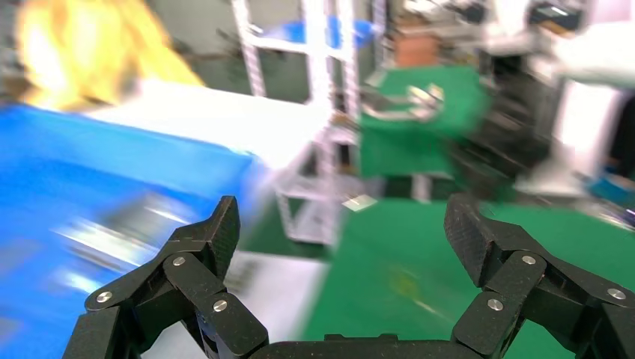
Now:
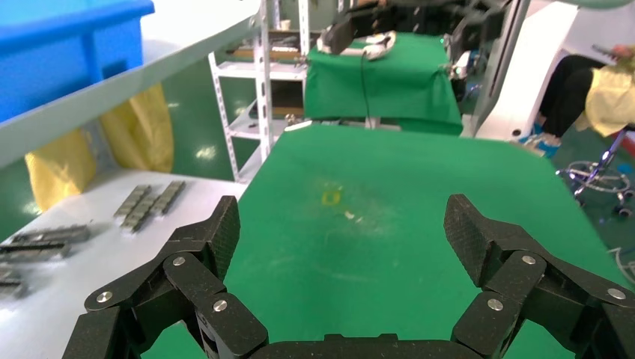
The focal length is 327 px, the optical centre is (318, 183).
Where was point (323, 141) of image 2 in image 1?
[388, 220]
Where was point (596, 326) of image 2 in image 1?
on the gripper
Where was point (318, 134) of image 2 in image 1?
[382, 211]
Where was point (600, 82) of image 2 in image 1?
out of view
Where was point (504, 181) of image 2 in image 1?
[587, 264]
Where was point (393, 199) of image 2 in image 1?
[469, 287]
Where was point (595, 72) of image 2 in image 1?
out of view
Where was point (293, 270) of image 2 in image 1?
out of view
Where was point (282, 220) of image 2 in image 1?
[360, 312]
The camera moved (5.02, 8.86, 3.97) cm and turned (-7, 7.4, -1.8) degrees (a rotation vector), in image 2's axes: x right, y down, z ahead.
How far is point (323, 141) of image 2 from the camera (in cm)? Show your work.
In image 1: (388, 220)
Lens distortion: small
With the camera's turn undone = (388, 220) rotated by (7, -7.4, 1.8) degrees = (344, 181)
Parallax in y = 181 − 141 = 40 px
Pixels from centre = 181 − 183 = -2 px
Depth = (focal length × move down − pixels from centre × move ahead) ÷ parallax = (327 × 8.86 − (-2) × 3.97) ÷ 40 = (2897.22 − (-7.94)) ÷ 40 = 2905.16 ÷ 40 = 72.6 cm
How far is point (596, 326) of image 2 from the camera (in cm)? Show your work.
In image 1: it moves with the camera, so can't triangulate
Estimated depth ≈ 8.9 cm
